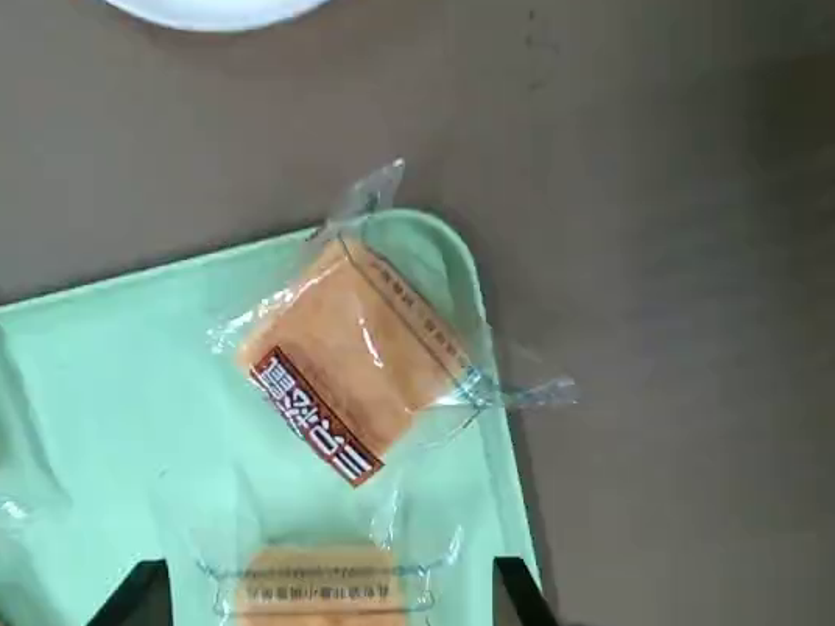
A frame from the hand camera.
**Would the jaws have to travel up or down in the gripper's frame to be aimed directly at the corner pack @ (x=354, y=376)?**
up

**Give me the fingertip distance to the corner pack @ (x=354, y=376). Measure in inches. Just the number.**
3.6

